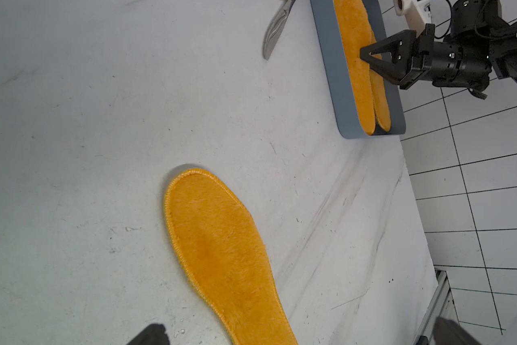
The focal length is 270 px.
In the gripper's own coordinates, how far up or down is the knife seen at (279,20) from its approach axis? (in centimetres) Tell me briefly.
The gripper should go 9.9 cm up.

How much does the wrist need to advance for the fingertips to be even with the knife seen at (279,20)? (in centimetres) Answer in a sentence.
The along-axis distance from the fingertips to the knife seen at (279,20) works out to 35.2 cm.

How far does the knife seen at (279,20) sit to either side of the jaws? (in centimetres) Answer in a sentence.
To be in line with the knife seen at (279,20), the fingertips should slide 1.8 cm to the left.

